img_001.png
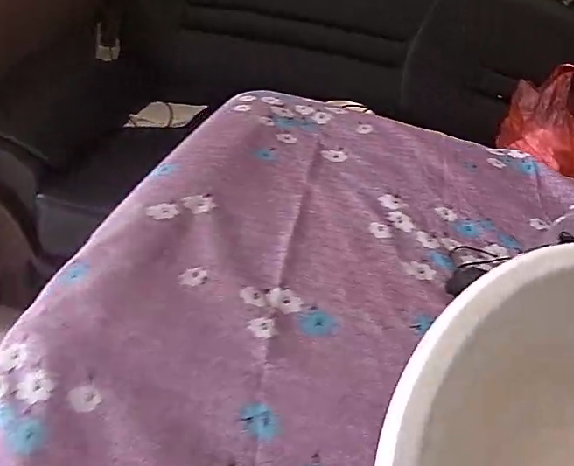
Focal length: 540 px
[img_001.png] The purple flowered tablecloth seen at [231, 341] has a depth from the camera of 34.8 centimeters.
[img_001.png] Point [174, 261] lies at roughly 40.2 centimeters from the camera.
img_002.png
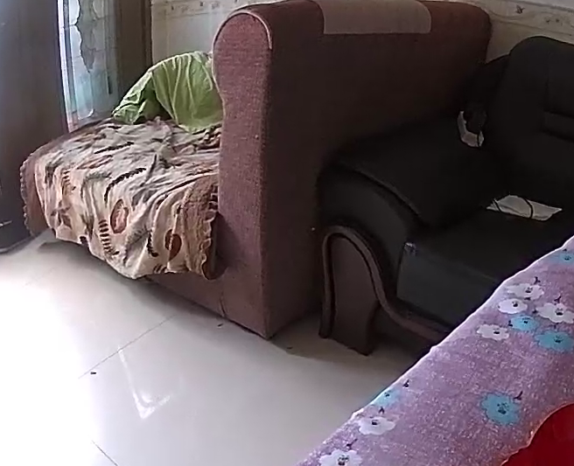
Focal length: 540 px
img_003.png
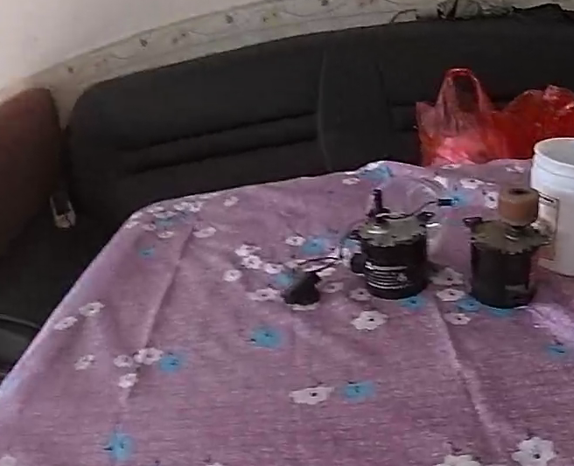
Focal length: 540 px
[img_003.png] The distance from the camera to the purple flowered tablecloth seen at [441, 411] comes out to 32.1 centimeters.
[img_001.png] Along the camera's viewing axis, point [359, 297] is 39.7 centimeters out.
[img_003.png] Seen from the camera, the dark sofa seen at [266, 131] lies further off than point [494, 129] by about 42.0 centimeters.
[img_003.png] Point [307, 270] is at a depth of 52.2 centimeters.
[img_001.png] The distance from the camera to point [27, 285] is 129.7 centimeters.
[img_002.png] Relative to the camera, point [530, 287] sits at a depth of 35.9 centimeters.
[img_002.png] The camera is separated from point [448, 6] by 158.9 centimeters.
